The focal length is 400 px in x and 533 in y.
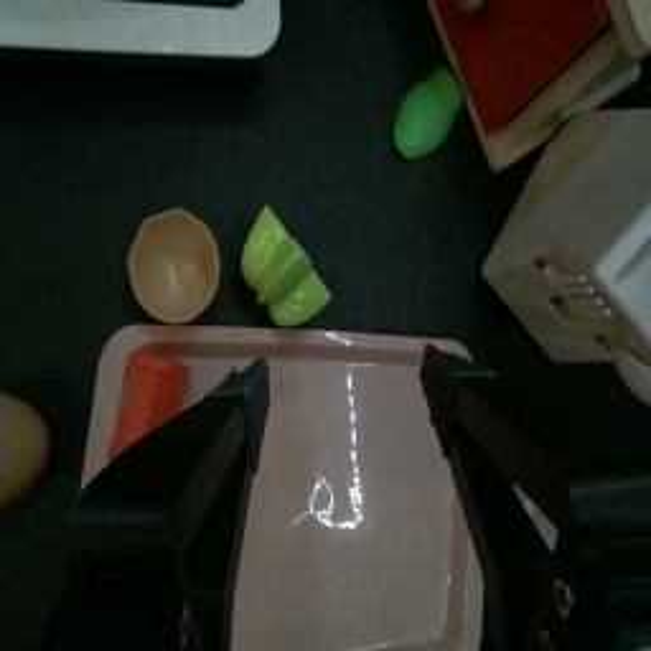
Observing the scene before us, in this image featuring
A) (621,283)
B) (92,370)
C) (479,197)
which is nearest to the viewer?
(621,283)

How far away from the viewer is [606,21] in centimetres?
18.7

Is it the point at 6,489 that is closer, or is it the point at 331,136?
the point at 6,489

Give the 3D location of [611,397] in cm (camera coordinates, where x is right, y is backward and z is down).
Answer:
(21.7, -30.1, 4.3)

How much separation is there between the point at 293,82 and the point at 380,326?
0.425ft

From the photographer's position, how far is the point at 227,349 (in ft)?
0.750

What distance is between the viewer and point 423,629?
25.6 cm

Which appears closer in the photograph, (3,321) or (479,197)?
(3,321)

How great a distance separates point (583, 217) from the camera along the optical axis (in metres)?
0.198

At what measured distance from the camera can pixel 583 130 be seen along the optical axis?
0.792 feet

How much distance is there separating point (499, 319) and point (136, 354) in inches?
9.18

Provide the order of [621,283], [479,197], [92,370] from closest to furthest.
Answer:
[621,283]
[92,370]
[479,197]

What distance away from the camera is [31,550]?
205 mm

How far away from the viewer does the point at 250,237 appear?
0.211 meters

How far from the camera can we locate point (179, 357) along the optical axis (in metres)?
0.226

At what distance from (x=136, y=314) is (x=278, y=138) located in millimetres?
116

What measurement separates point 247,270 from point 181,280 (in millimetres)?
41

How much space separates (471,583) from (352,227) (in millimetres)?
189

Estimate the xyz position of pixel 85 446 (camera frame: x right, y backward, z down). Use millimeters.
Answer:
(-131, -214, 50)

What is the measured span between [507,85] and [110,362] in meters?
0.260

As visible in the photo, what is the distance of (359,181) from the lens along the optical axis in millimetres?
260

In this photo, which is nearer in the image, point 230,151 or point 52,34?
point 52,34

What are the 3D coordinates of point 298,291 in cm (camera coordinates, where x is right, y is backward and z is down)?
(-1.6, -21.6, -1.3)
